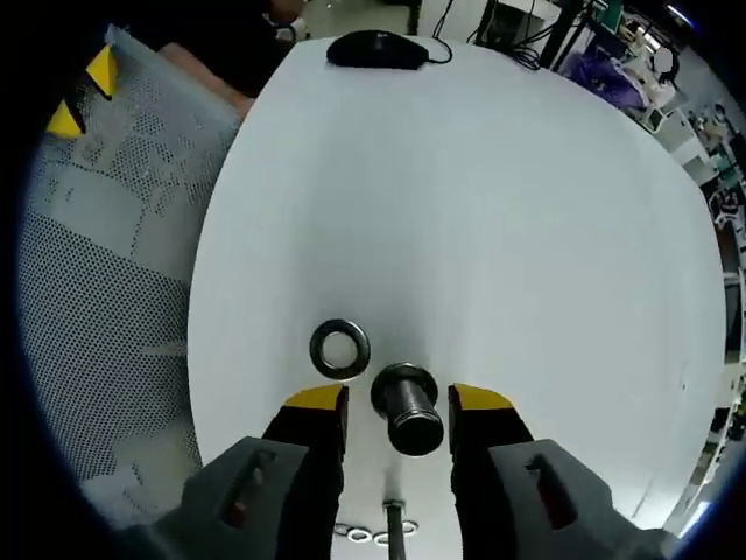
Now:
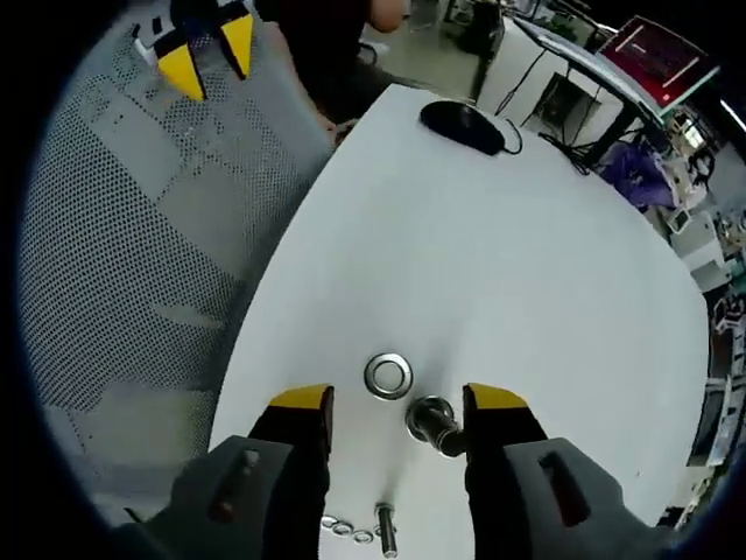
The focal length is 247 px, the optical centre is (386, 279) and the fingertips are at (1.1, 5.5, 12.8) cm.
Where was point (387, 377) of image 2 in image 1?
[337, 351]
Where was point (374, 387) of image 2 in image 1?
[323, 365]
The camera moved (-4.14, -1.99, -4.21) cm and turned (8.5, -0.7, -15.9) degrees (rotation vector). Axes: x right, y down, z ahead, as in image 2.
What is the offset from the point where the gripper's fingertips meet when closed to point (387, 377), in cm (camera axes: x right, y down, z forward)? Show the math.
In image 1: (337, 351)
Lens distortion: small
Corrected for the turn = (337, 351) rotated by (-8.5, 0.7, 15.9) degrees = (314, 375)
Shift in x = 314 - 387 = -73 px
Pixels from centre = 314 - 386 = -72 px
Depth = (focal length × move right - pixels from centre × move ahead) / shift = (247 × (-4.14) - (-72) × (-4.21)) / (-73) = (-1022.58 - 303.12) / (-73) = -1325.7 / (-73) = 18.2 cm
Right of the camera ≈ 0.0 cm
Down from the camera ≈ 7.6 cm
From the fingertips = (right, down, depth) - fingertips = (0.0, 7.6, 18.2) - (1.1, 5.5, 12.8) = (-1.1, 2.1, 5.4) cm
Between the fingers? no
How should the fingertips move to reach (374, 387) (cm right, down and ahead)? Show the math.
In image 1: (323, 365)
Lens distortion: small
Corrected for the turn = (323, 365) rotated by (-8.5, 0.7, 15.9) degrees = (295, 386)
Shift in x = 295 - 374 = -79 px
Pixels from centre = 295 - 386 = -91 px
Depth = (focal length × move right - pixels from centre × move ahead) / shift = (247 × (-4.14) - (-91) × (-4.21)) / (-79) = (-1022.58 - 383.11) / (-79) = -1405.69 / (-79) = 17.8 cm
Right of the camera ≈ -0.9 cm
Down from the camera ≈ 8.3 cm
From the fingertips = (right, down, depth) - fingertips = (-0.9, 8.3, 17.8) - (1.1, 5.5, 12.8) = (-2.0, 2.8, 5.0) cm
Between the fingers? no
